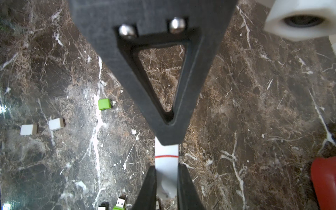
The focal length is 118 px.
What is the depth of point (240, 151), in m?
0.23
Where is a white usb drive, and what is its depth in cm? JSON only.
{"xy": [166, 179], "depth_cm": 9.1}
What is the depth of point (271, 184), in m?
0.22
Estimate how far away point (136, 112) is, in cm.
22.0
